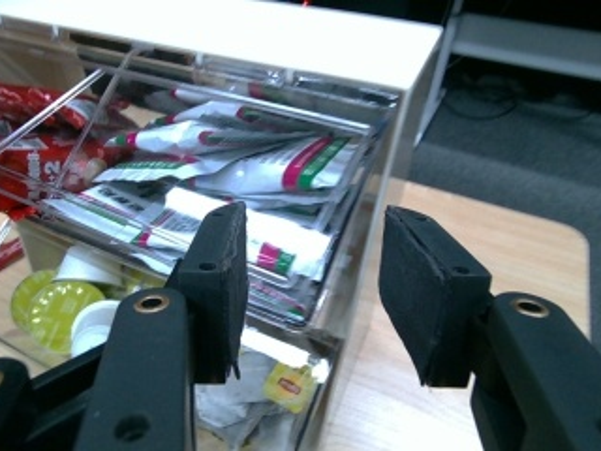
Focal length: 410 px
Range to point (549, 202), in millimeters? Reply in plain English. Relative to the camera, point (549, 202) sits at a depth of 1432 mm.
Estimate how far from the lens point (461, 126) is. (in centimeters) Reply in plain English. From where the picture was taken, point (461, 126) is about 174.1 cm away.
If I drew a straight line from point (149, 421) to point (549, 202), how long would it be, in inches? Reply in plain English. Between point (149, 421) and point (549, 202), the distance is 64.5 in.
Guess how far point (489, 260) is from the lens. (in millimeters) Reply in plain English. Point (489, 260) is at a depth of 417 mm.
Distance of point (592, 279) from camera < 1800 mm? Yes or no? Yes
